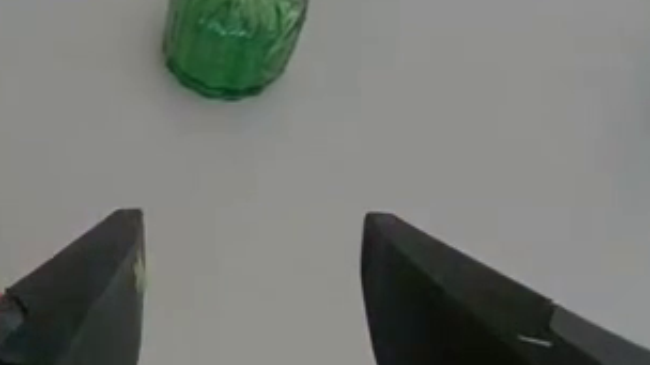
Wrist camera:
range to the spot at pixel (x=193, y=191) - 0.315 m
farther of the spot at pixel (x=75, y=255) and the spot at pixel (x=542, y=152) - the spot at pixel (x=542, y=152)
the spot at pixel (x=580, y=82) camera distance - 0.425 m
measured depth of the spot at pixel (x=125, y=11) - 0.353 m
